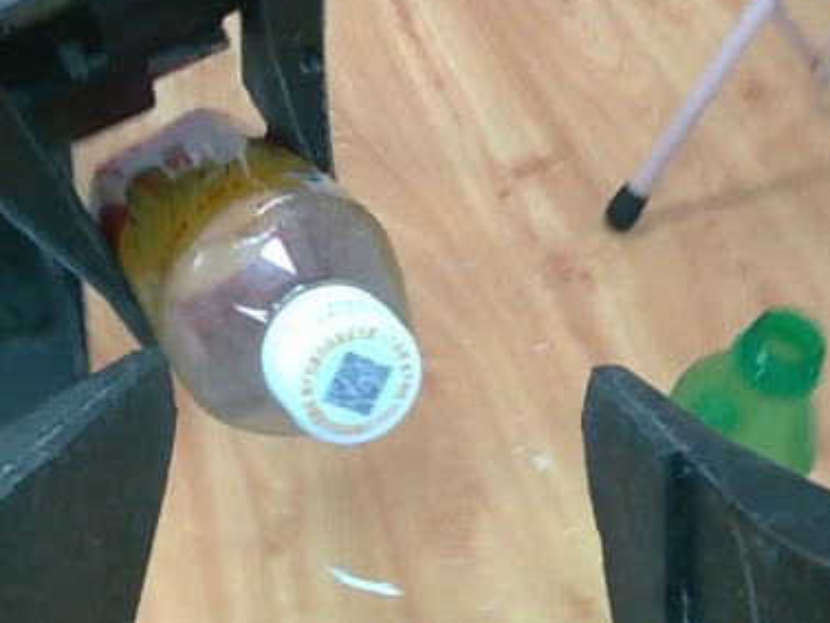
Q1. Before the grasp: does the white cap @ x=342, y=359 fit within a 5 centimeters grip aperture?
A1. Yes.

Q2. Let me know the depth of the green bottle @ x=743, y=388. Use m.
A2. Somewhere near 0.339 meters.

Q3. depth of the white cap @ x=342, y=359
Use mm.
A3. 197 millimeters, roughly.

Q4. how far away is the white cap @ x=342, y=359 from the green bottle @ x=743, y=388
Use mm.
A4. Close to 196 millimeters.

